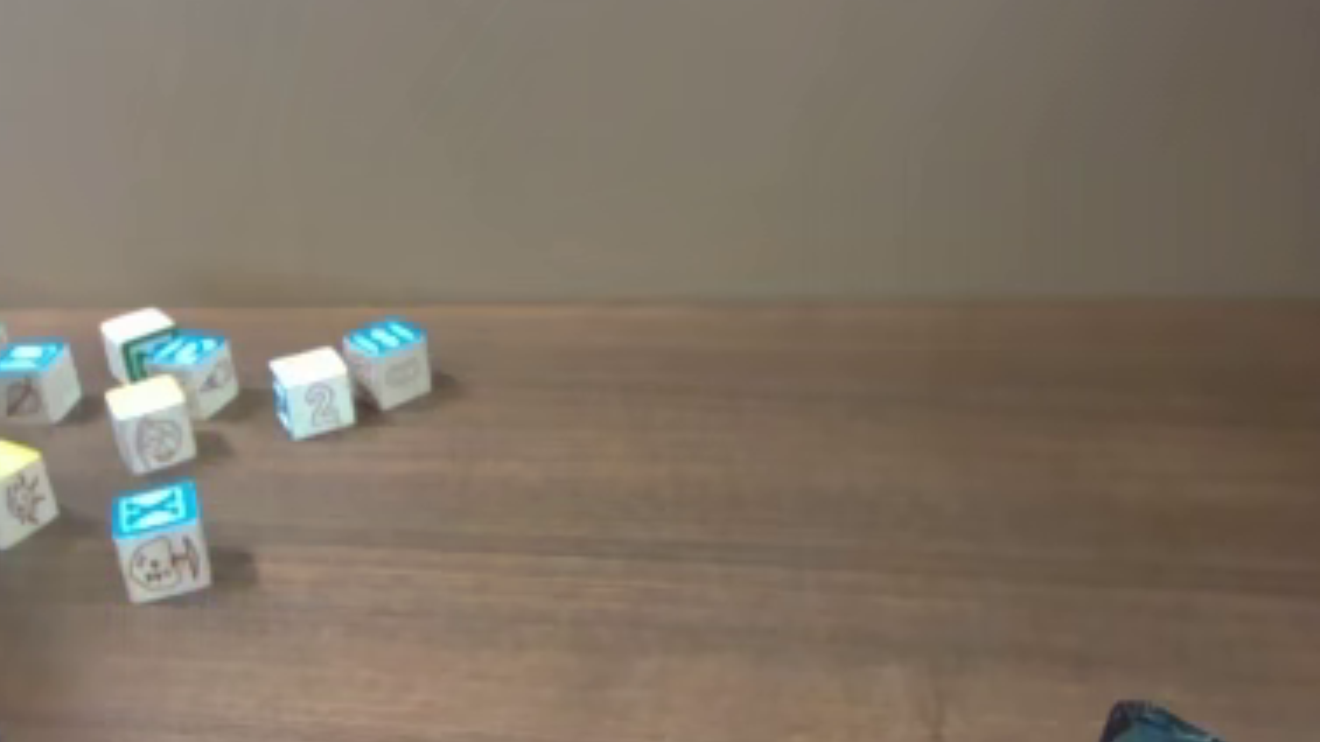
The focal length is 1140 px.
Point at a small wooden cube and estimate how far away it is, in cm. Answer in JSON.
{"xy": [152, 516], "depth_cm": 41.7}
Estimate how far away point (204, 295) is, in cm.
67.9
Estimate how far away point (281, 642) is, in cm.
39.3
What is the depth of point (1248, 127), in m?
0.567
